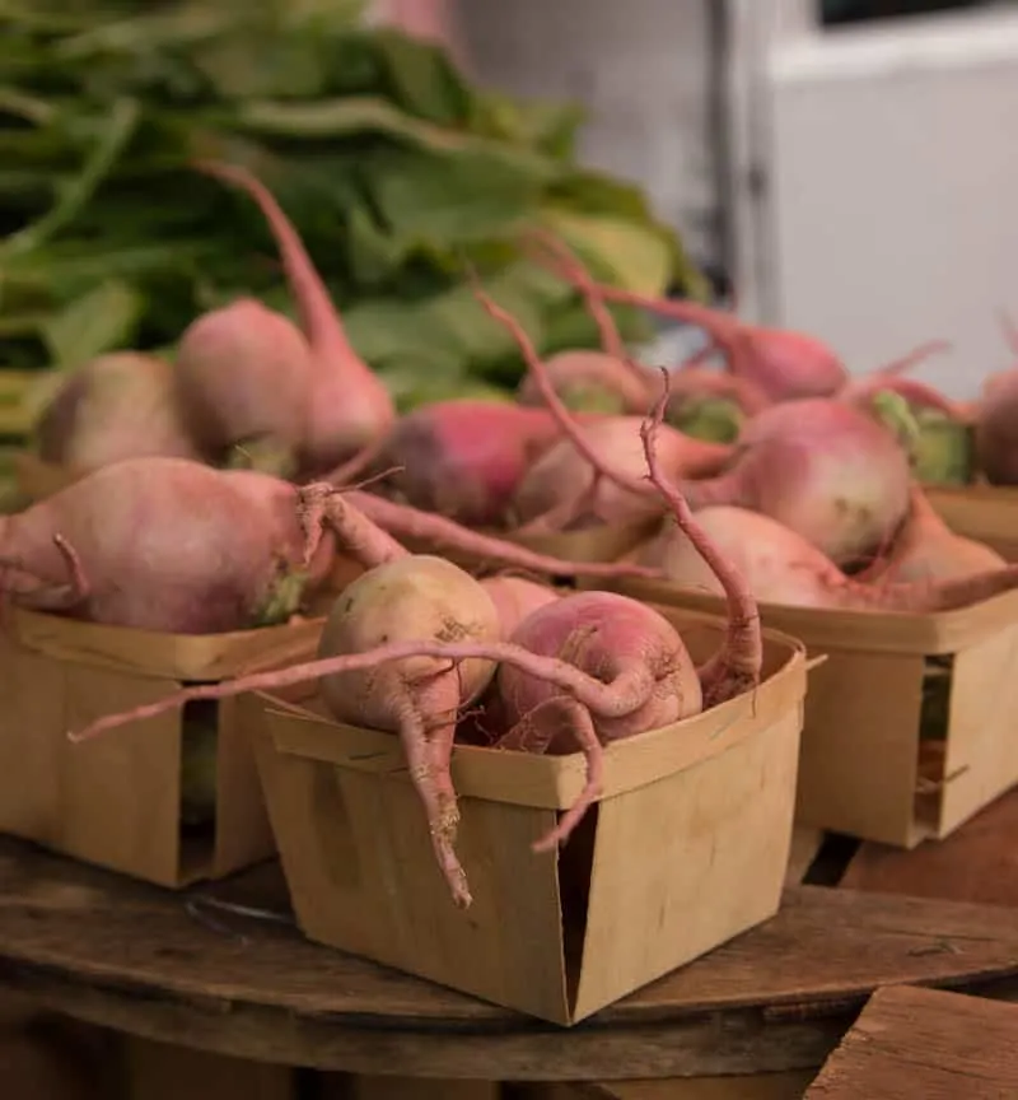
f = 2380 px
Operator: Let me know the depth of the wooden produce basket at <526, 903>. Round it. Don't use digits.
Robot: Sixty-two centimetres.
Operator: Need to know if the root vegetable at <415, 721> is further from the camera than point <204, 713>. Answer yes or no.
Robot: No.
Operator: Tell me the distance from the viewpoint to point <641, 624>. Round it. Don't use digits.
Robot: Sixty-four centimetres.
Operator: how about point <378, 700>, is it farther than 30 centimetres from the camera
Answer yes or no.
Robot: Yes.
Operator: What distance separates point <881, 512> from the camera? Round it. Don't use digits.
Robot: Seventy-seven centimetres.
